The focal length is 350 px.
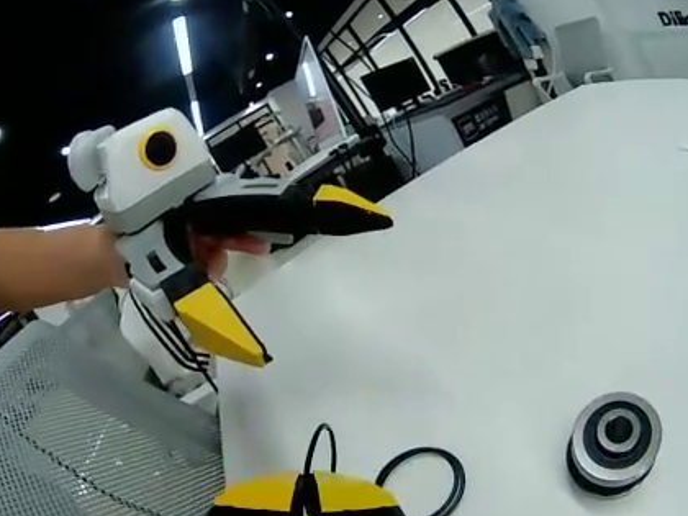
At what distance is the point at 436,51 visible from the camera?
11.184 ft

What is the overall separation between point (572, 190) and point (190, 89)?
4556mm

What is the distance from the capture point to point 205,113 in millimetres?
4557

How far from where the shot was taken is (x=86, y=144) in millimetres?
175

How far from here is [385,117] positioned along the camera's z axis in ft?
8.59

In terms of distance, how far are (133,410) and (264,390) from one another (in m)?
0.11

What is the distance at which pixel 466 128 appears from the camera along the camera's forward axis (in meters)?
1.98

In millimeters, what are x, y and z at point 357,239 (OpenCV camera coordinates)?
(20, -26, 501)

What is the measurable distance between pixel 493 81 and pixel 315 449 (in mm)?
2422

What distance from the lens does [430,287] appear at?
0.29 metres

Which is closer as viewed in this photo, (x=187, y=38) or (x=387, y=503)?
(x=387, y=503)

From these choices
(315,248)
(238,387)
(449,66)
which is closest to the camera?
(238,387)

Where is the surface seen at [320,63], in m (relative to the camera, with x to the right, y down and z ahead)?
(-0.036, -0.420, 0.661)

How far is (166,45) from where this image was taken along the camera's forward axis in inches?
109.88

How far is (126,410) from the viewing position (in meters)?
0.21

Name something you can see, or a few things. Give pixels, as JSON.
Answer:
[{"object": "wheel", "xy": [616, 441]}, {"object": "thin black rubber ring", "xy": [316, 444]}]

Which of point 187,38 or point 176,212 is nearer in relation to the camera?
point 176,212

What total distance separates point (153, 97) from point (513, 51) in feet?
12.60
